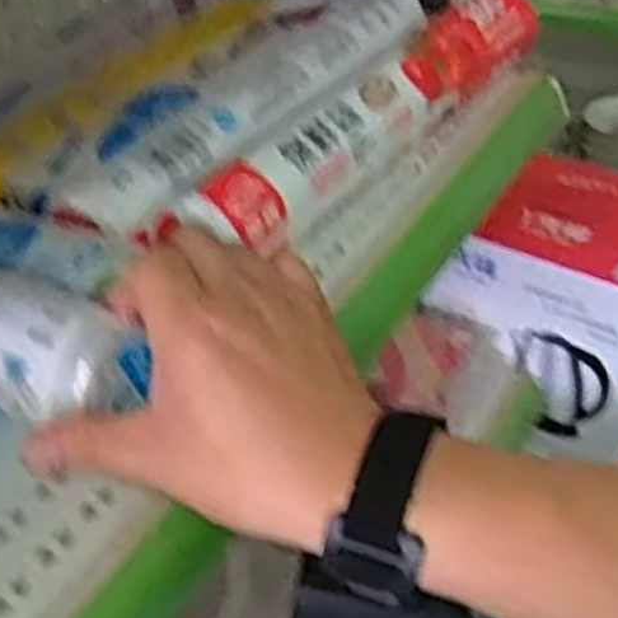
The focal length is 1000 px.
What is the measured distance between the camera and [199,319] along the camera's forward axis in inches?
14.64

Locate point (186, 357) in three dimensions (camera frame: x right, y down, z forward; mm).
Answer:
(-45, 18, 370)

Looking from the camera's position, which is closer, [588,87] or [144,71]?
[144,71]

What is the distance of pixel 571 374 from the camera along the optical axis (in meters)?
0.82

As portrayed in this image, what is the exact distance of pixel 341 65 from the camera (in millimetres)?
647

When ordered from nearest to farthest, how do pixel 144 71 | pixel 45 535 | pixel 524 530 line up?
pixel 524 530 → pixel 45 535 → pixel 144 71

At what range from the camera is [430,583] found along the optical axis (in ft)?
1.18

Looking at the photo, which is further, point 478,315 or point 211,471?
point 478,315

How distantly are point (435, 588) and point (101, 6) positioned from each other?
1.873 ft

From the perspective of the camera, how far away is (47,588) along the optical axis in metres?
0.39

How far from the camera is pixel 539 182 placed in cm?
86.2

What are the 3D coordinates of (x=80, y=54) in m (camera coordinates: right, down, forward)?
(-0.176, -0.196, 0.756)

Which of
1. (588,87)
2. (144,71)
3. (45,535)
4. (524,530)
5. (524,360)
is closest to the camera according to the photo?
(524,530)

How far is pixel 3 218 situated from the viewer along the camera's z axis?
19.84 inches

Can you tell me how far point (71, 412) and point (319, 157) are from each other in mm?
211

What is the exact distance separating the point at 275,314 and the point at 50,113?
0.966 feet

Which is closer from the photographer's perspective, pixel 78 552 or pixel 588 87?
pixel 78 552

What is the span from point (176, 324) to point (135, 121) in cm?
25.2

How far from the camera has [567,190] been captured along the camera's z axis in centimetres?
85.3

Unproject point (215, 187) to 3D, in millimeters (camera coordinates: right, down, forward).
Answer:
(-47, -61, 493)

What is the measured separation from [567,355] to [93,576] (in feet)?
1.69

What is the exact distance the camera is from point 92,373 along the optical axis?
1.306 ft

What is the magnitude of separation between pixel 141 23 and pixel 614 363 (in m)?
0.47
